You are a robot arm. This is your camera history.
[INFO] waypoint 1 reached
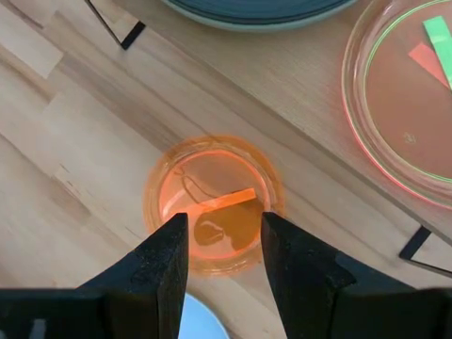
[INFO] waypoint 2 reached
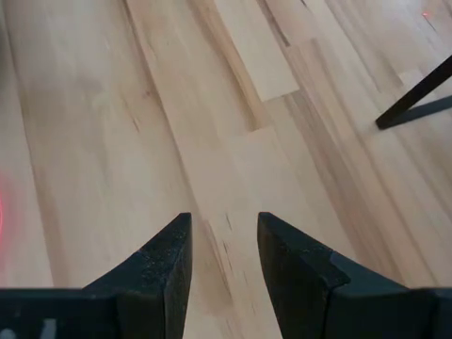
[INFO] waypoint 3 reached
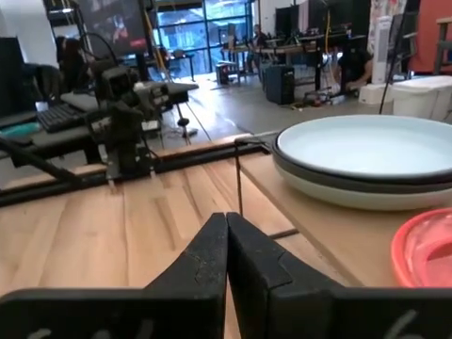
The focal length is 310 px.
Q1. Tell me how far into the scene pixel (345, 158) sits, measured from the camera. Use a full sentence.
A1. From where the picture was taken, pixel (345, 158) is about 0.38 m away.

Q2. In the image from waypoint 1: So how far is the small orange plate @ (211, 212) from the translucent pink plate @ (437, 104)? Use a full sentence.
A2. The translucent pink plate @ (437, 104) lies at a distance from the small orange plate @ (211, 212) of about 0.23 m.

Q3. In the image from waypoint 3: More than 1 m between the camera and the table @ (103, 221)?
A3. No.

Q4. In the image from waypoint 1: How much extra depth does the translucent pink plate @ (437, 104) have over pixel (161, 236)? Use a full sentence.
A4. The depth gap between pixel (161, 236) and the farther translucent pink plate @ (437, 104) is 0.12 m.

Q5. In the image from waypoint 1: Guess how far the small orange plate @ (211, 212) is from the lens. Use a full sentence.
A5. Seen from the camera, the small orange plate @ (211, 212) lies at a depth of 0.35 m.

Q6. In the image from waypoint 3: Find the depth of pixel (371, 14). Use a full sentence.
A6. The estimated depth of pixel (371, 14) from the camera is 4.77 m.

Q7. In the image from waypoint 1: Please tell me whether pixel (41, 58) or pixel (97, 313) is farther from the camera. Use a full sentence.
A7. Between pixel (41, 58) and pixel (97, 313), the more distant from the lens is pixel (41, 58).

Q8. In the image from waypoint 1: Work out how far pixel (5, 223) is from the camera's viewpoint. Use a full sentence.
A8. As far as I can tell, pixel (5, 223) is 0.36 m from the camera.

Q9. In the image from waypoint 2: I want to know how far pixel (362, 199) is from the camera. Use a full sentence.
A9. Relative to the camera, pixel (362, 199) sits at a depth of 0.28 m.

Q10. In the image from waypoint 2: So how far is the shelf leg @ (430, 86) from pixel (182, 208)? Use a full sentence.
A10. The Euclidean distance from the shelf leg @ (430, 86) to pixel (182, 208) measures 0.21 m.

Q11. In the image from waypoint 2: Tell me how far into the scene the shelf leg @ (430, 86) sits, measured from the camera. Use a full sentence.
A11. The shelf leg @ (430, 86) lies at roughly 0.23 m from the camera.

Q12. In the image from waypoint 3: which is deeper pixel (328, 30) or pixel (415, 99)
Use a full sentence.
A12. Comparing pixel (415, 99) and pixel (328, 30), the more distant object is pixel (328, 30).

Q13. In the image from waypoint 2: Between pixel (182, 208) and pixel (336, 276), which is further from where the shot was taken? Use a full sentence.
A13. Between pixel (182, 208) and pixel (336, 276), the one that lies farther from the camera is pixel (182, 208).

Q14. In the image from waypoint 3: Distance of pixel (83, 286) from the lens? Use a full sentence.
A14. Pixel (83, 286) is at a depth of 0.43 m.

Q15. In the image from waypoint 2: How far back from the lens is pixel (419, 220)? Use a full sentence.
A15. Pixel (419, 220) appears at a camera distance of 0.28 m.

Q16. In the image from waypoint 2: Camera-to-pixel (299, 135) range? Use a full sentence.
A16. Along the camera's viewing axis, pixel (299, 135) is 0.30 m out.

